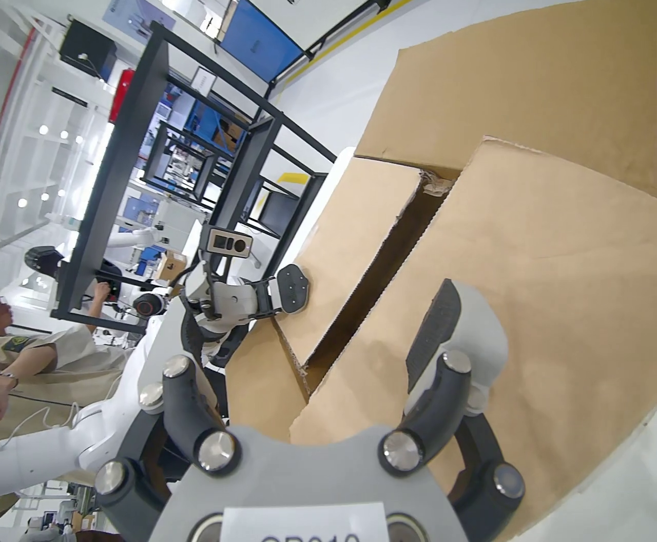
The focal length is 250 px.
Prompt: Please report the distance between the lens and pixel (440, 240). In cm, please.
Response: 16.5 cm

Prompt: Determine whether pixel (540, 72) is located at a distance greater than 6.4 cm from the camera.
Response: yep

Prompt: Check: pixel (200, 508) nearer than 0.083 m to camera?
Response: yep

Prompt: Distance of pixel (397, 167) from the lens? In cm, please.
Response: 22.8 cm

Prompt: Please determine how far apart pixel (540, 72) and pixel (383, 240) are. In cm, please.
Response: 15.6 cm

